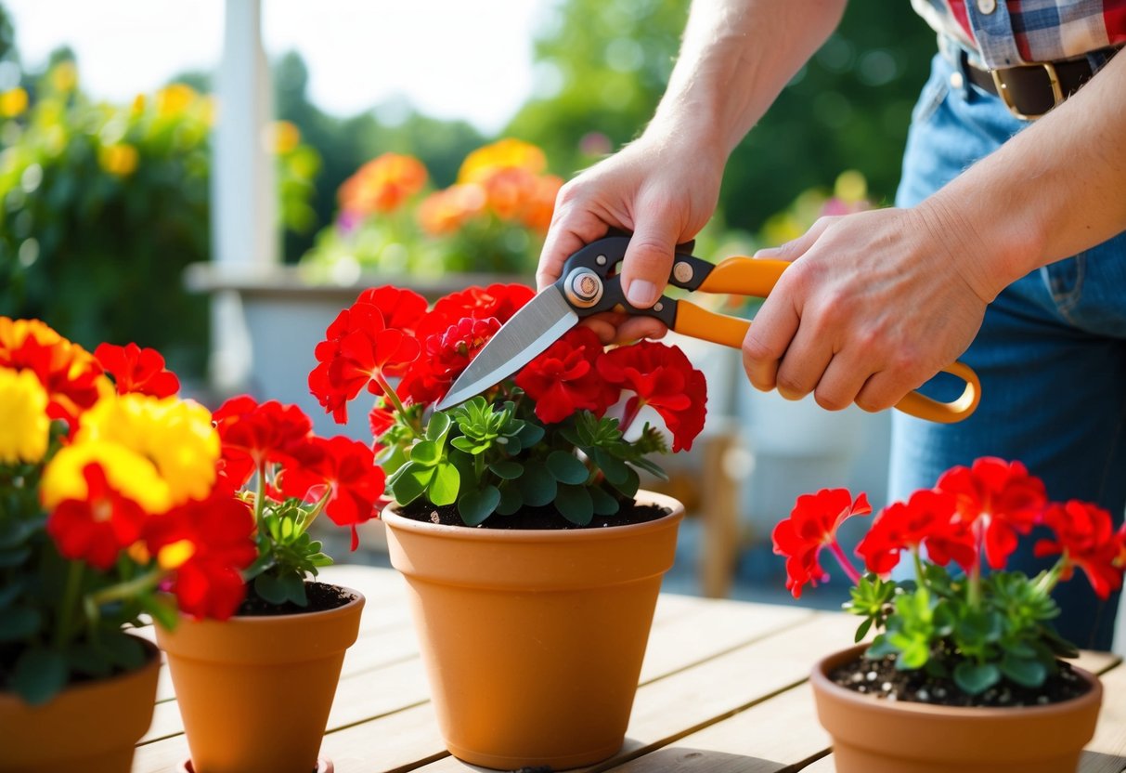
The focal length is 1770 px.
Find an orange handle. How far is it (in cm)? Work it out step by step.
Pixel: (909, 405)
Endpoints: (677, 314), (977, 407)
Span in pixels = √((977 - 677)² + (407 - 314)²) = 314 px
Real span ≈ 15.8 cm
Distance = focal length × real span / span in pixels = 1770 × 15.8 / 314 = 89.1 cm
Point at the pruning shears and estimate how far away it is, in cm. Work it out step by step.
Pixel: (685, 318)
Endpoints: (523, 308), (973, 372)
Span in pixels = √((973 - 523)² + (372 - 308)²) = 455 px
Real span ≈ 22.6 cm
Distance = focal length × real span / span in pixels = 1770 × 22.6 / 455 = 87.9 cm
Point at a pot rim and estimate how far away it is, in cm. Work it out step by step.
Pixel: (542, 532)
Endpoints: (380, 518), (683, 514)
Span in pixels = √((683 - 380)² + (518 - 514)²) = 303 px
Real span ≈ 13.7 cm
Distance = focal length × real span / span in pixels = 1770 × 13.7 / 303 = 80.0 cm
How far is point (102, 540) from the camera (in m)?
0.626
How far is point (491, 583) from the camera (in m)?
0.797
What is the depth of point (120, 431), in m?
0.646
